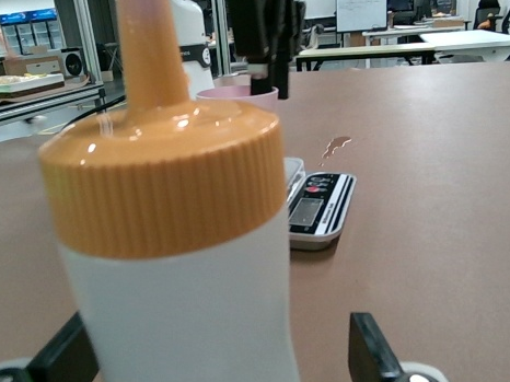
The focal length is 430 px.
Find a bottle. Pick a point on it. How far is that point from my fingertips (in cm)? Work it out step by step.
Where the fingertips would meet: at (228, 320), depth ≈ 16.4 cm
Bottle: at (164, 188), depth ≈ 7.0 cm
Ahead = object depth - fingertip depth = 7.0 - 16.4 = -9.4 cm
Right of the fingertips ≈ -0.4 cm
Down from the fingertips ≈ -5.6 cm
Straight-line distance = √(ahead² + right² + down²) = √((-9.4)² + (-0.4)² + (-5.6)²) = 10.9 cm
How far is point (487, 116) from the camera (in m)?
0.72
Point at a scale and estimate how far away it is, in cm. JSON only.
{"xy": [321, 194], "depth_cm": 40.1}
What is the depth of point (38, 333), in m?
0.27
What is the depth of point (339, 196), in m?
0.40
